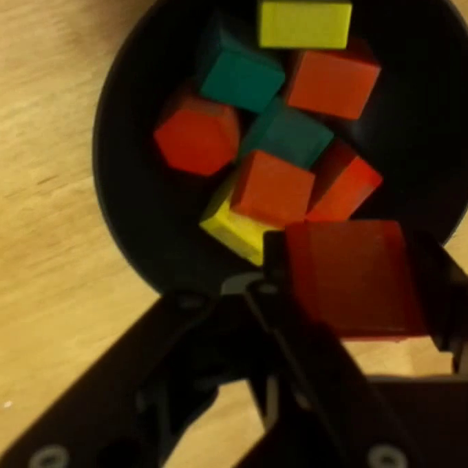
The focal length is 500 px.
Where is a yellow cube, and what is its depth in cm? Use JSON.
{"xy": [304, 9], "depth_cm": 20.0}
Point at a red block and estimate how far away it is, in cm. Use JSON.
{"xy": [273, 184], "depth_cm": 23.1}
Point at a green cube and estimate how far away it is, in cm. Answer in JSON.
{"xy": [239, 73], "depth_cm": 21.5}
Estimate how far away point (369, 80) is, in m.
0.223
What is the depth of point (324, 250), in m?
0.157
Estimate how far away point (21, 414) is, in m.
0.326
